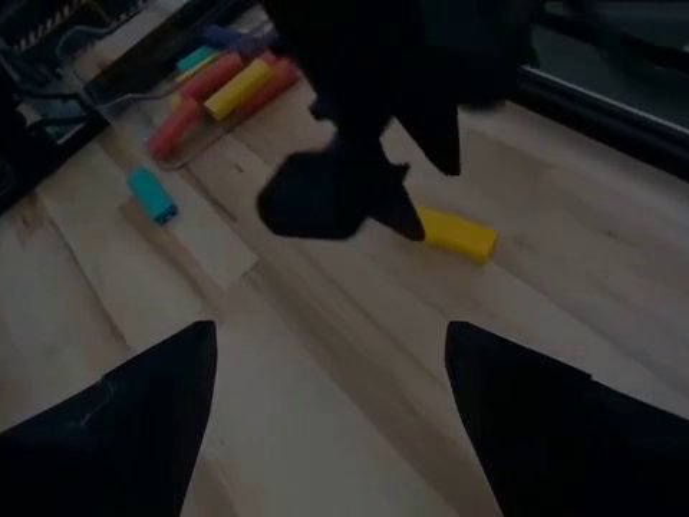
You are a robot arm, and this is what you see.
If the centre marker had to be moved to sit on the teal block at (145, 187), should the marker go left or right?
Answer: Left
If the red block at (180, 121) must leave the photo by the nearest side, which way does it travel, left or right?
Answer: Left
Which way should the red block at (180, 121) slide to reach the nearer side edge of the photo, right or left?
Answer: Left
